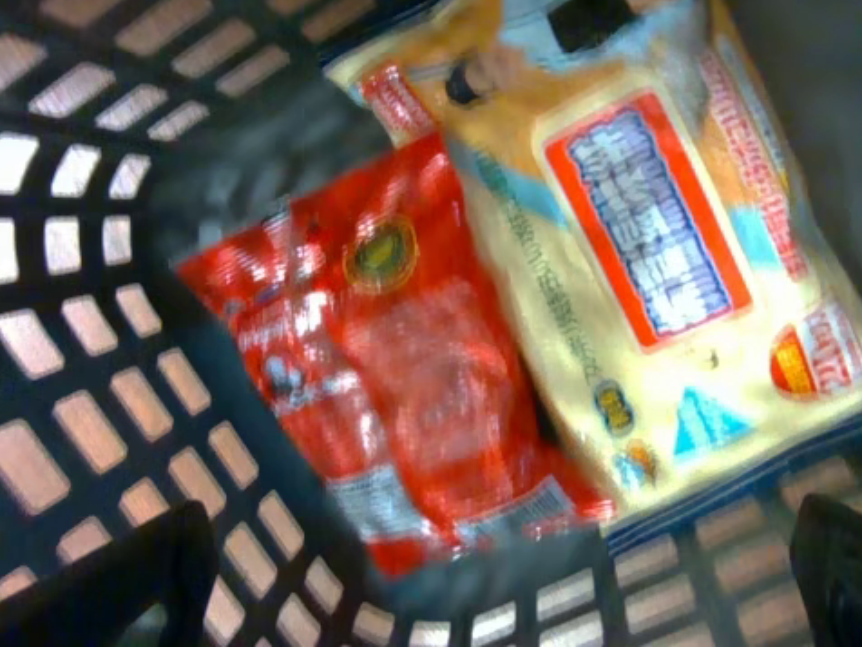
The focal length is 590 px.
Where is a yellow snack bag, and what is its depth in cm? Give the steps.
Location: (698, 336)
Endpoints: (499, 288), (781, 143)
Span in the image = sqrt((781 - 499)**2 + (288 - 143)**2) = 317 px
Real span ~ 10.5 cm
Distance = focal length * real span / span in the image = 590 * 10.5 / 317 = 19.5 cm
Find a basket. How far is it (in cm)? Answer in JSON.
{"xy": [102, 421], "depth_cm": 19.3}
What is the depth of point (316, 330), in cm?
21.4
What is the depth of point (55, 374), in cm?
18.5
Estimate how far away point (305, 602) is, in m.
0.238
